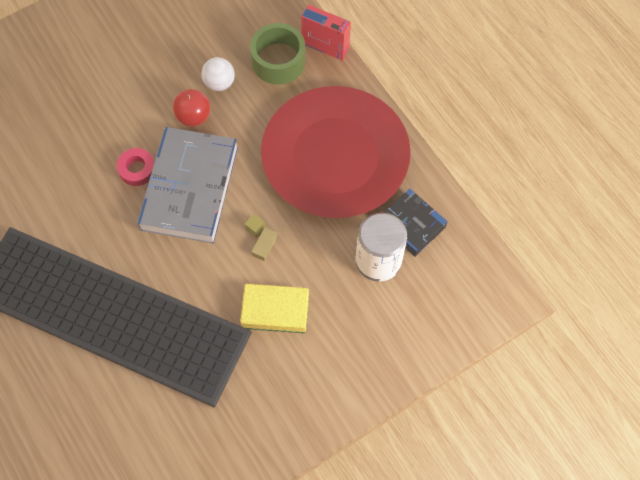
Question: what's the real distance the book near (188, 185) to the sponge near (274, 308)
Give it in cm.
Answer: 26 centimeters.

Question: What's the distance from my viewpoint to the can near (380, 246)? Give it in cm.
Answer: 145 centimeters.

Question: Tell me which of the book near (188, 185) and the spot at pixel (396, 89) sits nearer to the lens.
Answer: The book near (188, 185).

